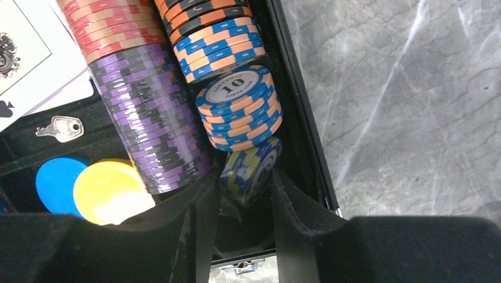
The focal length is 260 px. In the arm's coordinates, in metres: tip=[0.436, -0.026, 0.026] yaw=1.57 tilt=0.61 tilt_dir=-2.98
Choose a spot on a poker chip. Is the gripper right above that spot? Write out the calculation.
Poker chip: pixel (251, 163)
Where the gripper would land: (245, 172)
Offset right in the image ≈ 0.006 m
Offset up in the image ≈ 0.014 m
Image right, in the arm's axes = (cos(yaw), sin(yaw)) = (cos(1.57), sin(1.57)) = (0.001, 1.000)
Image up, in the arm's axes = (-sin(yaw), cos(yaw)) = (-1.000, 0.001)
Move = offset right × image right + offset up × image up = 0.006 × (0.001, 1.000) + 0.014 × (-1.000, 0.001) = (-0.014, 0.006) m
Goal = tip + move = (0.436, -0.026) + (-0.014, 0.006) = (0.422, -0.020) m
Distance to move = √((-0.014)² + 0.006²) = 0.015 m
Lined up (within 0.02 m)? 0.015 < 0.02, so yes
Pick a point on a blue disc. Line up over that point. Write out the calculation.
Blue disc: pixel (59, 171)
Where the gripper would land: (245, 172)
Offset right in the image ≈ -0.122 m
Offset up in the image ≈ -0.005 m
Image right, in the arm's axes = (cos(yaw), sin(yaw)) = (cos(1.57), sin(1.57)) = (0.001, 1.000)
Image up, in the arm's axes = (-sin(yaw), cos(yaw)) = (-1.000, 0.001)
Move = offset right × image right + offset up × image up = -0.122 × (0.001, 1.000) + (-0.005) × (-1.000, 0.001) = (0.005, -0.122) m
Goal = tip + move = (0.436, -0.026) + (0.005, -0.122) = (0.441, -0.148) m
Distance to move = √(0.005² + (-0.122)²) = 0.122 m
Already lined up (within 0.02 m)? 0.122 ≥ 0.02, so no
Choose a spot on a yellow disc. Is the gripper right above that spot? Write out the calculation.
Yellow disc: pixel (111, 197)
Where the gripper would land: (245, 172)
Offset right in the image ≈ -0.084 m
Offset up in the image ≈ -0.019 m
Image right, in the arm's axes = (cos(yaw), sin(yaw)) = (cos(1.57), sin(1.57)) = (0.001, 1.000)
Image up, in the arm's axes = (-sin(yaw), cos(yaw)) = (-1.000, 0.001)
Move = offset right × image right + offset up × image up = -0.084 × (0.001, 1.000) + (-0.019) × (-1.000, 0.001) = (0.019, -0.084) m
Goal = tip + move = (0.436, -0.026) + (0.019, -0.084) = (0.455, -0.110) m
Distance to move = √(0.019² + (-0.084)²) = 0.086 m
Lined up (within 0.02 m)? 0.086 ≥ 0.02, so no
